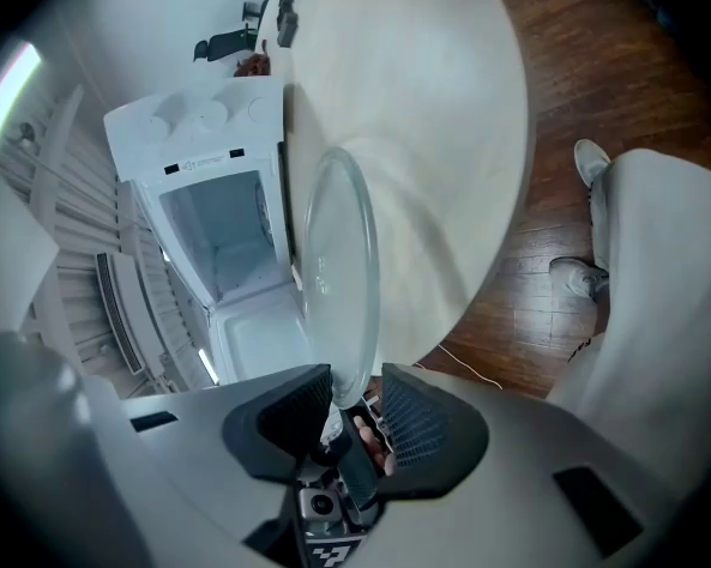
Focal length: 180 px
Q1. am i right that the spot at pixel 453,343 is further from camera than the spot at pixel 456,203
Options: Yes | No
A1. Yes

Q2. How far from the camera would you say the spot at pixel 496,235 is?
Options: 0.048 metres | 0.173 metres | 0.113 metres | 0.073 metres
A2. 0.073 metres

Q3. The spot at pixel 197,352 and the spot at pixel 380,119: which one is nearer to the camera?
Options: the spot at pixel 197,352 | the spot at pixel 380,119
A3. the spot at pixel 380,119

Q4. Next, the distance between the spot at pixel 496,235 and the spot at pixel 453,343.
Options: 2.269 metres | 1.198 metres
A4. 1.198 metres

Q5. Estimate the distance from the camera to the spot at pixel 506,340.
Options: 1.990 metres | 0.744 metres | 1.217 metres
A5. 0.744 metres

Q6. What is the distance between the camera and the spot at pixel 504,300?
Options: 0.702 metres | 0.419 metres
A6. 0.702 metres

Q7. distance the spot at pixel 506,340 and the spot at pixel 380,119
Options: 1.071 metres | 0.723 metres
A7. 1.071 metres

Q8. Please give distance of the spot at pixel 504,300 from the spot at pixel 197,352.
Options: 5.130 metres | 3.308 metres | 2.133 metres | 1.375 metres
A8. 5.130 metres

